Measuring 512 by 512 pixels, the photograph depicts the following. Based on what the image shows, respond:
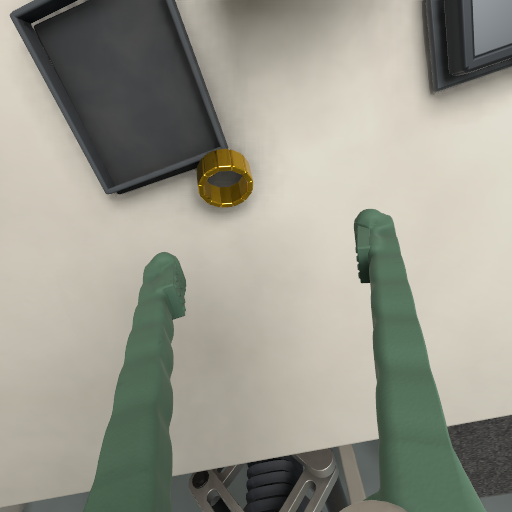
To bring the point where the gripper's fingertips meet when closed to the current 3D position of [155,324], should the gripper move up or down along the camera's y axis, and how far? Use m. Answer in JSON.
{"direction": "down", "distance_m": 0.028}

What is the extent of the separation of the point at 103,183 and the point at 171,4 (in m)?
0.16

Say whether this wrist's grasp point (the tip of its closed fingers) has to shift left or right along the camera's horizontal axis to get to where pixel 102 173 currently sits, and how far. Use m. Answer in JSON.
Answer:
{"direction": "left", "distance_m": 0.151}

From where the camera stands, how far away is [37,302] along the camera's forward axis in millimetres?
376

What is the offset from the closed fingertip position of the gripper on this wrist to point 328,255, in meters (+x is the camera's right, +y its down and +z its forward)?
(0.074, 0.002, 0.166)

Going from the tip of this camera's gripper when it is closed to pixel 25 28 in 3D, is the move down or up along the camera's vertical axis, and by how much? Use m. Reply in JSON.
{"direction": "up", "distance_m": 0.179}

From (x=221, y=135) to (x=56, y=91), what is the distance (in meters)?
0.14

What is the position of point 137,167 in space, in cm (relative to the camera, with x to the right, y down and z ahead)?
(-11.6, -8.6, 30.1)

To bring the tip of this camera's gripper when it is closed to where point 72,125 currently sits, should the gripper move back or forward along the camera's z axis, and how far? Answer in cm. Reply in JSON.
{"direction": "forward", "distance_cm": 9.7}

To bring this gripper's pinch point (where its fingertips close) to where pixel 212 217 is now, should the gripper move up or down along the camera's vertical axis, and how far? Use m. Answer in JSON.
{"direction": "up", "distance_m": 0.038}

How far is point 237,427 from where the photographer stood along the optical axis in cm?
45.4

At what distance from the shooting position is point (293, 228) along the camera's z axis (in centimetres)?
32.8

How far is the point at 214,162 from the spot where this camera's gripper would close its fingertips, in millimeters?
124

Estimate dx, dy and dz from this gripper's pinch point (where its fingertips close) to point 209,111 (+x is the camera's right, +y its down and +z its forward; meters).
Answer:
(-0.045, -0.120, 0.089)

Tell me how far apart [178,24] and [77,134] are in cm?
12.7

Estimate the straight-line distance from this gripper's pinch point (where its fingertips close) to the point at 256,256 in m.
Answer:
0.17

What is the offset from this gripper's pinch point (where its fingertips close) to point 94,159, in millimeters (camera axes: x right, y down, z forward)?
(-155, -87, 112)

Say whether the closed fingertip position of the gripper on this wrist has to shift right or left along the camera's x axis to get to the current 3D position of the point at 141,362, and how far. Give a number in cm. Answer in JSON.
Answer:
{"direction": "left", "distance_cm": 4.1}

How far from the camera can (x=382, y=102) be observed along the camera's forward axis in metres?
0.28

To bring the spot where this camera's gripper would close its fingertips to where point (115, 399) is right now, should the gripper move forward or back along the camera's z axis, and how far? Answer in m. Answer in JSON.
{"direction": "back", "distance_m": 0.090}
